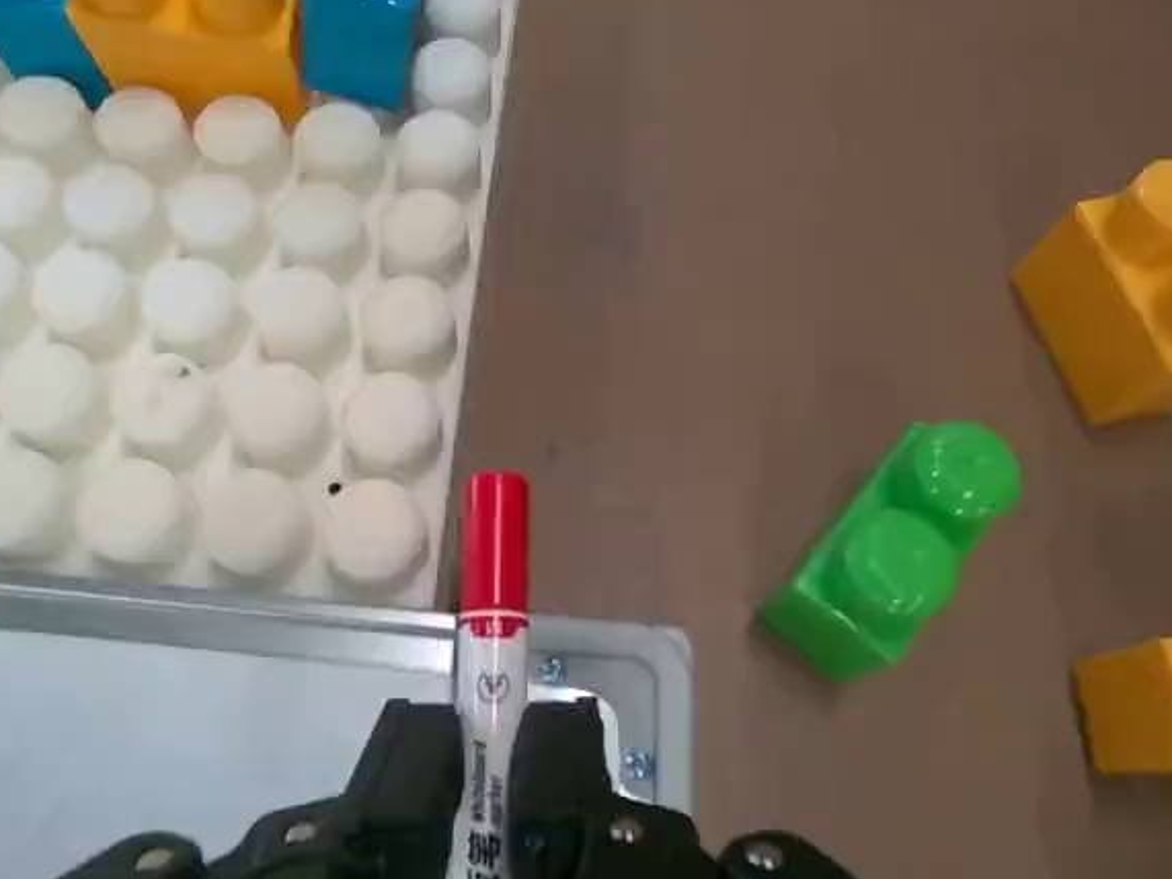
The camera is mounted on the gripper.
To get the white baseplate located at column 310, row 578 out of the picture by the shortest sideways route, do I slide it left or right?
left
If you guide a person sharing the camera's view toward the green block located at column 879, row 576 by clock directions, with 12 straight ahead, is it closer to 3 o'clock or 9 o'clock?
3 o'clock
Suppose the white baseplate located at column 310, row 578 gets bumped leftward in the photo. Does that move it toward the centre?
no
